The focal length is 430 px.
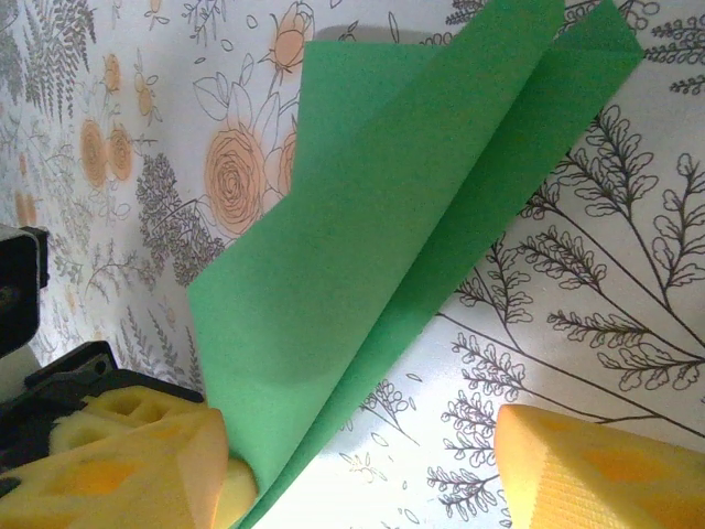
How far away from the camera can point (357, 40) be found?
0.369 feet

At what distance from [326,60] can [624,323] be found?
96 mm

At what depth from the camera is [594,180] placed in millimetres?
81

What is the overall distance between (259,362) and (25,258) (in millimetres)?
94

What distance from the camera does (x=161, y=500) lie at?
0.064m

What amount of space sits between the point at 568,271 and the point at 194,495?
3.29 inches

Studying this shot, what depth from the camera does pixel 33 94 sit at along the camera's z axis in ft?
1.027

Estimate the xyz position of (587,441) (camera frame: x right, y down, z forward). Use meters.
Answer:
(0.039, 0.030, 0.071)

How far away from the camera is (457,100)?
0.246 feet

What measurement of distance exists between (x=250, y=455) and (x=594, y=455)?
0.323ft

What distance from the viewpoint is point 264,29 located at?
13.6cm

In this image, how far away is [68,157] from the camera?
0.926 ft

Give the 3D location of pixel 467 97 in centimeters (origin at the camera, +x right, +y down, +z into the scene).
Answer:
(1.9, -2.9, 7.4)

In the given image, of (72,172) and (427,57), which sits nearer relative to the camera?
(427,57)

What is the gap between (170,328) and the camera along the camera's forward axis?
8.63 inches

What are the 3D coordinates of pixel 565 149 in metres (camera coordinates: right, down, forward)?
(0.041, -0.022, 0.083)

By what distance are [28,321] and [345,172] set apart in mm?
134

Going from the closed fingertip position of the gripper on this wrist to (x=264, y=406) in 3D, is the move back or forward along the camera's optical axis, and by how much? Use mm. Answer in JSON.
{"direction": "forward", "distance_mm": 25}

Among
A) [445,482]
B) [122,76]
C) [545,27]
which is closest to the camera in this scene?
[545,27]

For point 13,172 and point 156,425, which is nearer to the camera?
point 156,425

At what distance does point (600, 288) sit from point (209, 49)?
0.151 m

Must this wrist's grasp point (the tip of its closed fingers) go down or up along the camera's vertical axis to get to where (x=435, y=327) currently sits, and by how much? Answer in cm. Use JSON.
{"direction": "up", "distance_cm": 1.9}

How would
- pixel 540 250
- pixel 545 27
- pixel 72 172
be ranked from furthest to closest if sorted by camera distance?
pixel 72 172, pixel 540 250, pixel 545 27

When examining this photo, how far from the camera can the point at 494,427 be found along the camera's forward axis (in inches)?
4.09

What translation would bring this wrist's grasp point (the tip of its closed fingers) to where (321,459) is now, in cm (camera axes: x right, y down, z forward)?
(-1.4, 3.4, 5.9)

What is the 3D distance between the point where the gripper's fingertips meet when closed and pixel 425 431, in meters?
0.033

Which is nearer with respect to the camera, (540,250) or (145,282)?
(540,250)
